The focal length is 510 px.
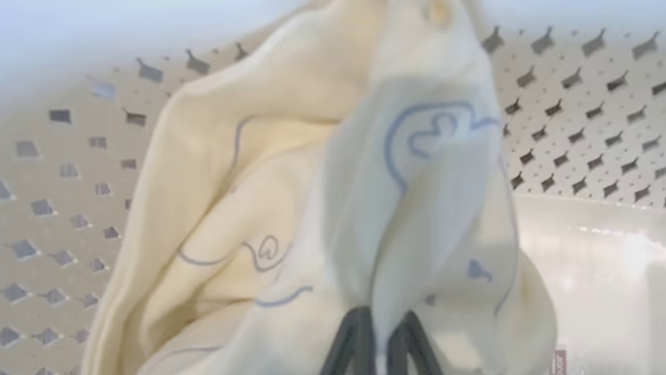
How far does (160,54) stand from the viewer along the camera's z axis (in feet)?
0.478

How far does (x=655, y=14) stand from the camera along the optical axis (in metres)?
0.111

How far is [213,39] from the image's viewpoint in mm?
139

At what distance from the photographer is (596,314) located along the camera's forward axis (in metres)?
0.200

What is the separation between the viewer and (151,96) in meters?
0.162

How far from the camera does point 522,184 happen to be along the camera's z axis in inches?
8.11

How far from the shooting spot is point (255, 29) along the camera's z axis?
0.135 metres

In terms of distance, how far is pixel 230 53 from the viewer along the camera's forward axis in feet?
0.473
